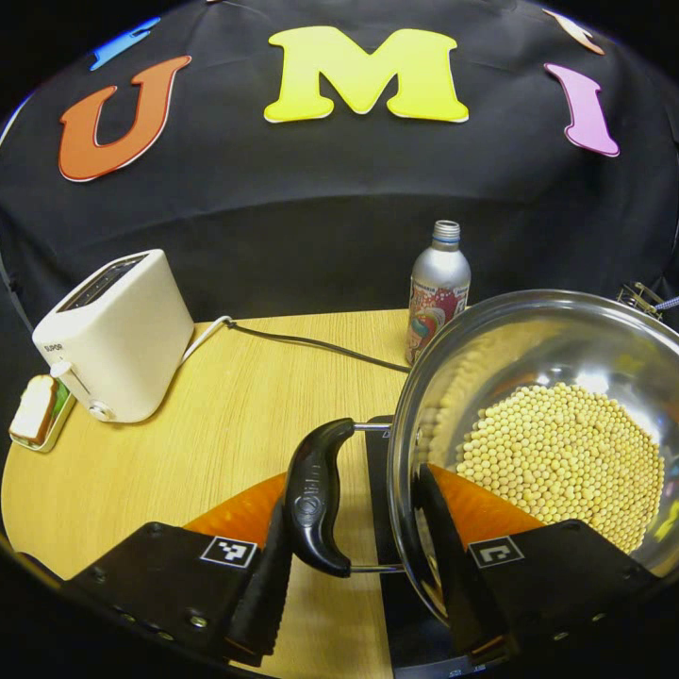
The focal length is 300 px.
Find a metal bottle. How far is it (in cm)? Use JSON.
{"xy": [438, 288], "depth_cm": 26.4}
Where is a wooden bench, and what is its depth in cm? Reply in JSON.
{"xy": [223, 424], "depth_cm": 27.7}
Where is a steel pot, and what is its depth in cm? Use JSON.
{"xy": [571, 377], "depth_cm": 20.4}
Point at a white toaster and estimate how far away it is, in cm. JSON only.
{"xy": [114, 335], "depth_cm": 22.7}
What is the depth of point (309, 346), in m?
0.376
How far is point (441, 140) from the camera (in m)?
0.377
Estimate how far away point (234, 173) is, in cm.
37.4
